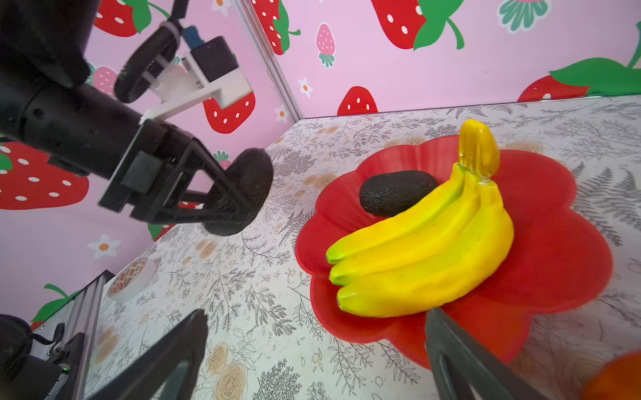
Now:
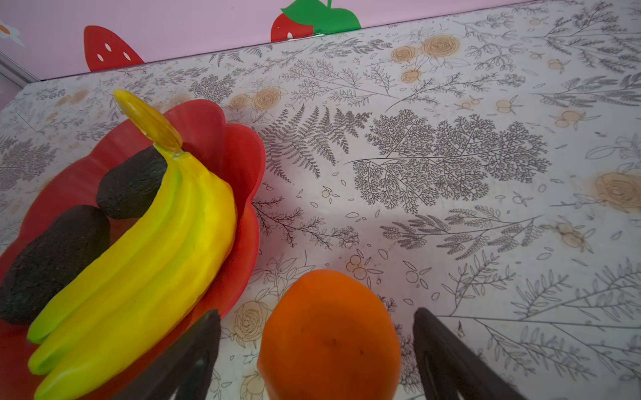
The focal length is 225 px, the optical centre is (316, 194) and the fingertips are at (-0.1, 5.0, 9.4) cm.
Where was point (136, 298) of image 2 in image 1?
[400, 272]
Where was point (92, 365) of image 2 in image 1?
[373, 299]
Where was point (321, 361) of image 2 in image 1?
out of view
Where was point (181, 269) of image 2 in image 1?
[443, 272]
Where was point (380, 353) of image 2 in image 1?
out of view
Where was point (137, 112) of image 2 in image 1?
[482, 137]
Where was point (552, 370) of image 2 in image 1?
out of view
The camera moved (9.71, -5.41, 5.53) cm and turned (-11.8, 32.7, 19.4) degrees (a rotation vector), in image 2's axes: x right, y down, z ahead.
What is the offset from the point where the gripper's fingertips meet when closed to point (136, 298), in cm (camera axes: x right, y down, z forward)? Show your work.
In image 1: (400, 272)
Lens distortion: small
Without the rotation = (400, 272) rotated by (11.8, -32.7, -19.4) degrees = (280, 212)
Shift in x = 280 - 136 = 144 px
Pixels from centre = 280 - 316 = -36 px
Depth = (focal length · move right - pixels from centre · move ahead) / shift = (225 · 9.71 - (-36) · 5.53) / 144 = (2184.75 - (-199.08)) / 144 = 2383.83 / 144 = 16.6 cm
Right of the camera ≈ -13.4 cm
Down from the camera ≈ 7.2 cm
Offset = (right, down, depth) - fingertips = (-13.4, 7.2, 16.6) - (-0.1, 5.0, 9.4) = (-13.3, 2.2, 7.2) cm
If I closed now, would that point be between the fingertips? no
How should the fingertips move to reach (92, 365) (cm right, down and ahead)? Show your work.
In image 1: (373, 299)
Lens distortion: small
Without the rotation = (373, 299) rotated by (11.8, -32.7, -19.4) degrees = (266, 244)
Shift in x = 266 - 92 = 174 px
Pixels from centre = 266 - 316 = -50 px
Depth = (focal length · move right - pixels from centre · move ahead) / shift = (225 · 9.71 - (-50) · 5.53) / 174 = (2184.75 - (-276.5)) / 174 = 2461.25 / 174 = 14.1 cm
Right of the camera ≈ -14.1 cm
Down from the camera ≈ 10.1 cm
Offset = (right, down, depth) - fingertips = (-14.1, 10.1, 14.1) - (-0.1, 5.0, 9.4) = (-14.0, 5.1, 4.7) cm
If I closed now, would that point be between the fingertips? no
